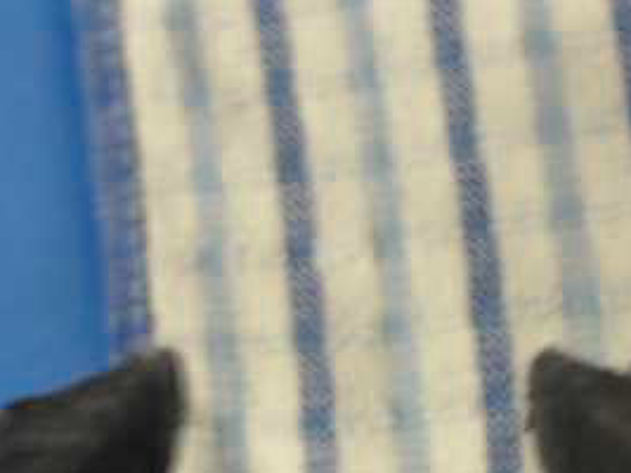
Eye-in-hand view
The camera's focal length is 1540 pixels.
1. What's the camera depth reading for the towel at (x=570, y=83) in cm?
23.0 centimeters.
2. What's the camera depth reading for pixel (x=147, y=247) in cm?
24.1 centimeters.
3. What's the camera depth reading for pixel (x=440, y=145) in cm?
23.3 centimeters.
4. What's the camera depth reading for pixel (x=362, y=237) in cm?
23.3 centimeters.
